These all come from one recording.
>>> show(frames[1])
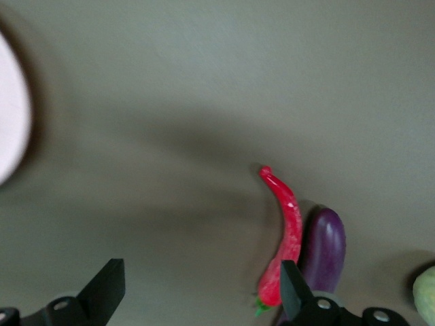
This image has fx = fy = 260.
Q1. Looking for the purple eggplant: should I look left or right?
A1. right

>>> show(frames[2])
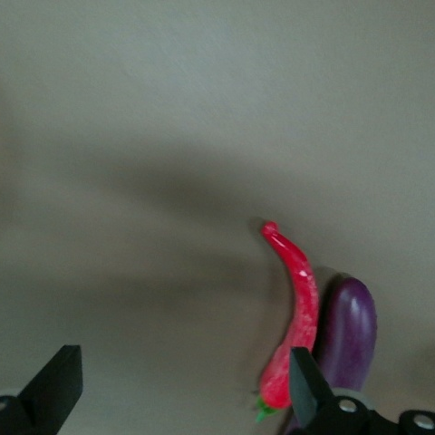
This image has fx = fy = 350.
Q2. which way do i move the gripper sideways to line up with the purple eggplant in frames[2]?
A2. right

